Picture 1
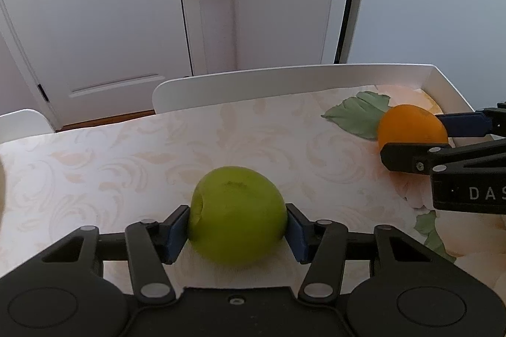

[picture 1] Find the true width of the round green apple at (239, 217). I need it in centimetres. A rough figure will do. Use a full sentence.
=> The span of the round green apple at (239, 217) from edge to edge is 5cm.
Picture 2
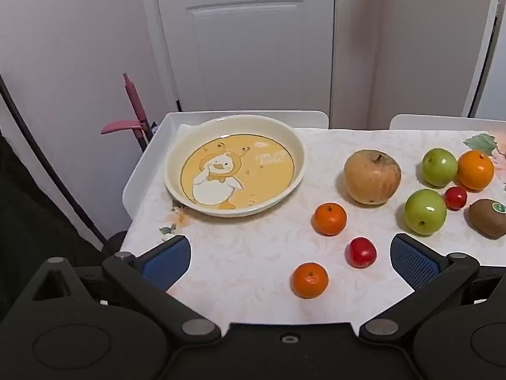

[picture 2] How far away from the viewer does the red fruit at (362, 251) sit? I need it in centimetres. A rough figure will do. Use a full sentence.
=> The distance between the lens and the red fruit at (362, 251) is 32cm.
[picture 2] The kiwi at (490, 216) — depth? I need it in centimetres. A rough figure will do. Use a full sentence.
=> The kiwi at (490, 216) has a depth from the camera of 33cm.
